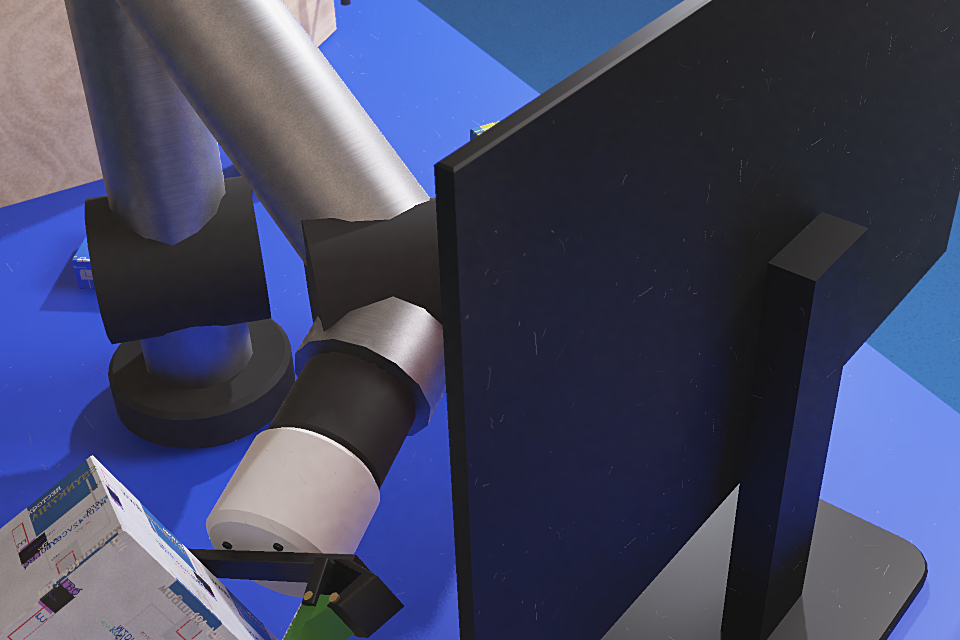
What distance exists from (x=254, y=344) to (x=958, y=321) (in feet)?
4.551

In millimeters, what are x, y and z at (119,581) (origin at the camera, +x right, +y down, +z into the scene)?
(-140, 101, 518)

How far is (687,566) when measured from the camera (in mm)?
841

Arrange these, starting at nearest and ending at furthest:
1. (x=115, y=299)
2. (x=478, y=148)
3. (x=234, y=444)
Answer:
(x=478, y=148) → (x=115, y=299) → (x=234, y=444)

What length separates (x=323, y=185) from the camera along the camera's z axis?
27.99 inches

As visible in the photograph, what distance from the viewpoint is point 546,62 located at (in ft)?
9.068

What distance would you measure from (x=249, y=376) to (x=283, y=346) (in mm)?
40

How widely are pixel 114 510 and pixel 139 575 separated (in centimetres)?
2.7

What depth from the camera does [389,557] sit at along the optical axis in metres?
0.867

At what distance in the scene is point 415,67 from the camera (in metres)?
1.412

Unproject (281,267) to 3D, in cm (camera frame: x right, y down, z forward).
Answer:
(-16.8, -4.4, 112.8)

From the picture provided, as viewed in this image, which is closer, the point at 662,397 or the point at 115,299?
the point at 662,397

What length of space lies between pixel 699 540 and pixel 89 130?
68.9cm

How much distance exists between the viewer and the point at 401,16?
151.2 centimetres

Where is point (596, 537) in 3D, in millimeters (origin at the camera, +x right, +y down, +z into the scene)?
(52, 97, 596)

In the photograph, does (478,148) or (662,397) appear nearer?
(478,148)

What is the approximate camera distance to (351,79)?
1.394 meters

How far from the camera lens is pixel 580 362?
0.518 metres

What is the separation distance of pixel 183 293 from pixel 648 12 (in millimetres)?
2230

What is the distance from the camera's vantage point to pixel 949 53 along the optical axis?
0.743 meters

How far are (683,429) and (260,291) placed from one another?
369 mm

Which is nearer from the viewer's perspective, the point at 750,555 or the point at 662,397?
the point at 662,397

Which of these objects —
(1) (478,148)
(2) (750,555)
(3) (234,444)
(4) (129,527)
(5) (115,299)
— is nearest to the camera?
(1) (478,148)
